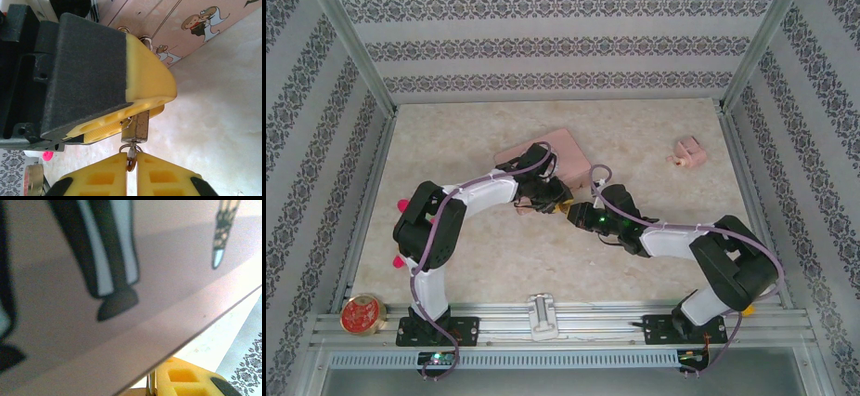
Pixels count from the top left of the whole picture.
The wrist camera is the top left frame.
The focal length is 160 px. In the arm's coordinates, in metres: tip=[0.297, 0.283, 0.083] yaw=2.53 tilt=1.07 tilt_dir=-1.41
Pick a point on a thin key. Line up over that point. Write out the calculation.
Thin key: pixel (131, 152)
Where the gripper would land: (197, 152)
Gap right in the picture ≈ 0.002 m
Gap up in the picture ≈ 0.005 m
Picture right, in the arm's axes = (cos(yaw), sin(yaw)) = (cos(2.53), sin(2.53)) = (-0.819, 0.574)
Picture up, in the arm's axes = (-sin(yaw), cos(yaw)) = (-0.574, -0.819)
Move = gap right * picture right + gap up * picture up = 0.002 * (-0.819, 0.574) + 0.005 * (-0.574, -0.819) = (-0.005, -0.003) m
Target = tip + move = (0.297, 0.283) + (-0.005, -0.003) = (0.292, 0.280) m
Distance to move = sqrt((-0.005)^2 + (-0.003)^2) = 0.006 m
Lined up to begin with (within 0.02 m)? 0.006 < 0.02, so yes
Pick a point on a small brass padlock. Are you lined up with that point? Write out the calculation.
Small brass padlock: pixel (138, 126)
Where the gripper would land: (197, 152)
Gap right in the picture ≈ 0.005 m (measured parallel to the ground, though from here the point appears left of the landing spot)
Gap up in the picture ≈ 0.019 m
Picture right, in the arm's axes = (cos(yaw), sin(yaw)) = (cos(2.53), sin(2.53)) = (-0.819, 0.574)
Picture up, in the arm's axes = (-sin(yaw), cos(yaw)) = (-0.574, -0.819)
Move = gap right * picture right + gap up * picture up = 0.005 * (-0.819, 0.574) + 0.019 * (-0.574, -0.819) = (-0.015, -0.013) m
Target = tip + move = (0.297, 0.283) + (-0.015, -0.013) = (0.282, 0.270) m
Distance to move = sqrt((-0.015)^2 + (-0.013)^2) = 0.01985 m
Lined up (within 0.02 m)? 0.01985 < 0.02, so yes
